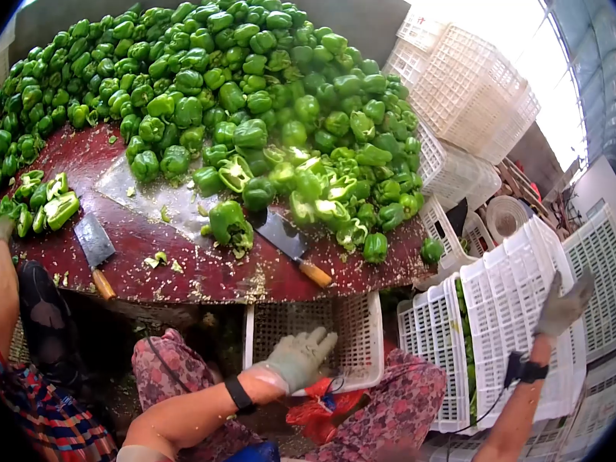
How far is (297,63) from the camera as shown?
719 millimetres

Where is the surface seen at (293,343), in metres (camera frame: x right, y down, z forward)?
(-0.025, 0.183, 0.353)

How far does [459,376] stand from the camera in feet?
1.472

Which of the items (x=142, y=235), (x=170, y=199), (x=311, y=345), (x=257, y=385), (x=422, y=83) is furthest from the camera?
(x=422, y=83)

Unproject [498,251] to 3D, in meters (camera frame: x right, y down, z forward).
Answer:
(0.494, 0.061, 0.466)

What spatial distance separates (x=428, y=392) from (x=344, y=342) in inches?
15.99

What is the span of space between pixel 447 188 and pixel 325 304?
726 mm

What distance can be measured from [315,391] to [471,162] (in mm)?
1075

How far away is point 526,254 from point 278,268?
61.4 cm

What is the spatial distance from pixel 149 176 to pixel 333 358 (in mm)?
830

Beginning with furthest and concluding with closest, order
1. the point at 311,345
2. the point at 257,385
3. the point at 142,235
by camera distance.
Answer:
the point at 142,235, the point at 311,345, the point at 257,385

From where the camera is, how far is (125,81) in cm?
53.5

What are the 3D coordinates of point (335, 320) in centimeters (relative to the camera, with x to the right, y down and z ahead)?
(9.7, 32.6, 81.6)

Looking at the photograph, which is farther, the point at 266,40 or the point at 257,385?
the point at 266,40

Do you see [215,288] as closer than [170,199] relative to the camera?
Yes

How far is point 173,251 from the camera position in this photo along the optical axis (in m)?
0.483

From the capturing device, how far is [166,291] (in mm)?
438

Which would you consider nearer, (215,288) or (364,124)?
(215,288)

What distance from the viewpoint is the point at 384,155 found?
0.725 m

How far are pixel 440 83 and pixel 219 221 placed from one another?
39.19 inches

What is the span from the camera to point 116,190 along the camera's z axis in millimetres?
483

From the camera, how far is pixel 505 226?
1.118 metres

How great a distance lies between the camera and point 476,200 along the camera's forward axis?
3.471 feet
